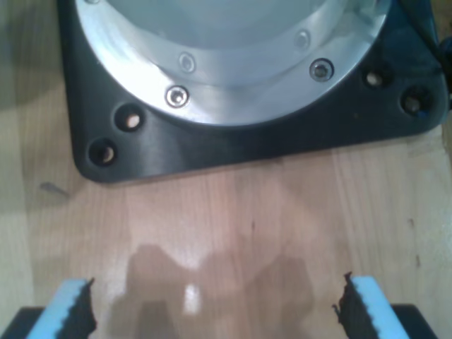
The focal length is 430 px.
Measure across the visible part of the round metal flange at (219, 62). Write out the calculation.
True span ≈ 9.3 cm
Edges: (101, 62), (358, 62)
Span in the image = 358 − 101 = 257 px
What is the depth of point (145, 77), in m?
0.16
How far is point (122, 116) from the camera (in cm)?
17.6
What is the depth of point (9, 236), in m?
0.18
